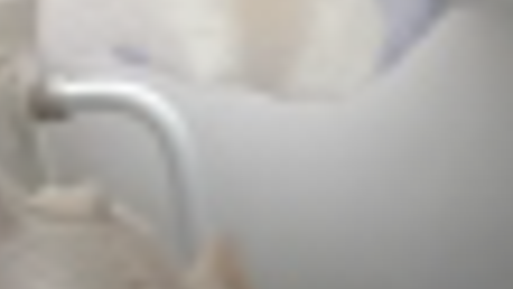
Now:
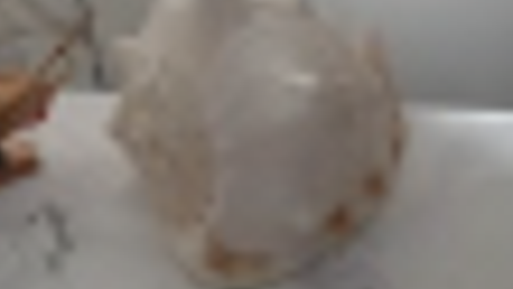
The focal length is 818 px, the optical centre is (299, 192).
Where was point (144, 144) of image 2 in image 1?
out of view
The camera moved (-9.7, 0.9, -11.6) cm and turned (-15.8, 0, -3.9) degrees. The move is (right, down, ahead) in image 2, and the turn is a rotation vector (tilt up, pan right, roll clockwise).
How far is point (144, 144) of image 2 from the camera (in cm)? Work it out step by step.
Match in image 1: out of view, so can't triangulate
Depth ≈ 50.9 cm
